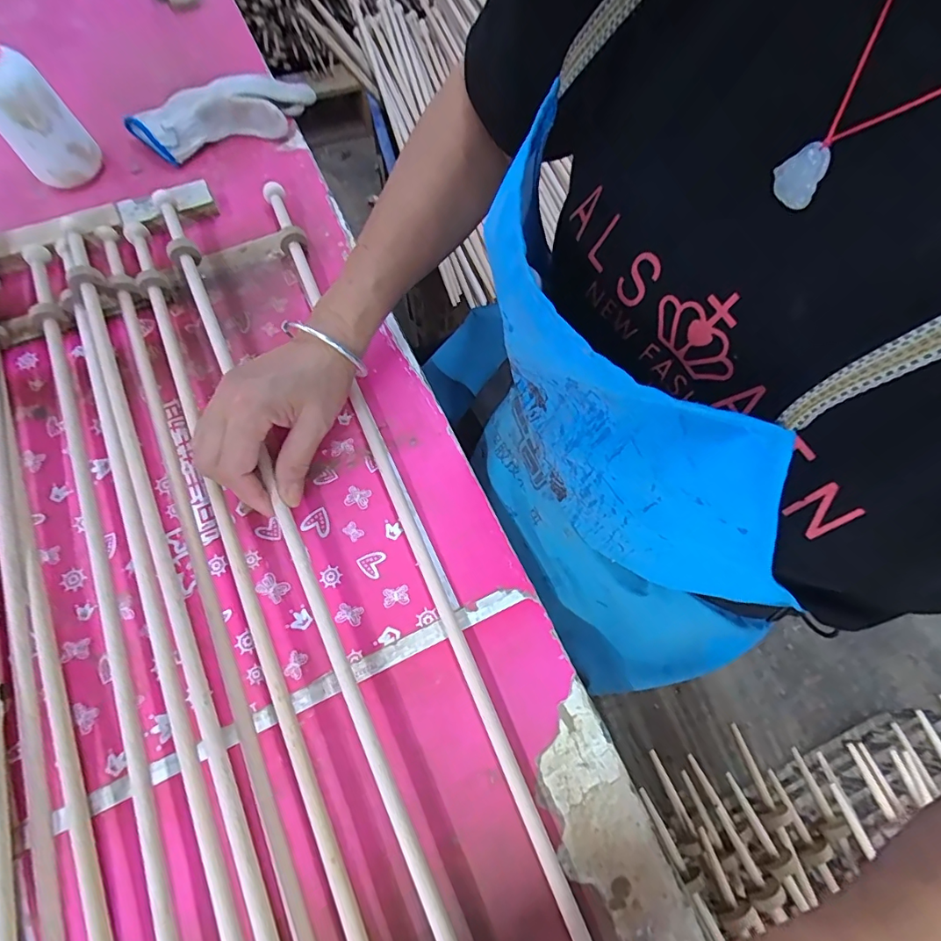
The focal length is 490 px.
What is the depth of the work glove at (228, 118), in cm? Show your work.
Endpoints: (136, 137), (315, 92)
True span: about 19.4 cm
Span in pixels = sqrt((315 - 136)^2 + (137 - 92)^2) = 185 px
Distance from the camera = focal length * true span / span in pixels = 490 * 19.4 / 185 = 51.4 cm
